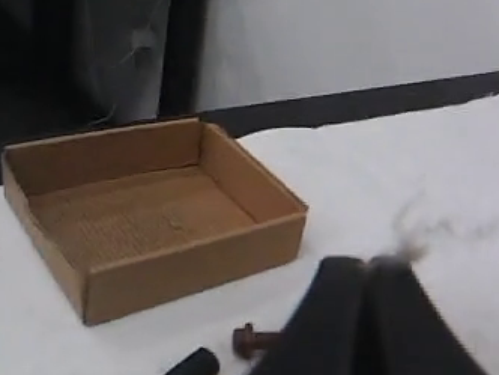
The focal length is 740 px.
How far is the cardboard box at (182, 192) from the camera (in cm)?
50.2
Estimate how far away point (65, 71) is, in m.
1.867
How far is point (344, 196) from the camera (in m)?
0.603
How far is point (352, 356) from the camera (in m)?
0.092
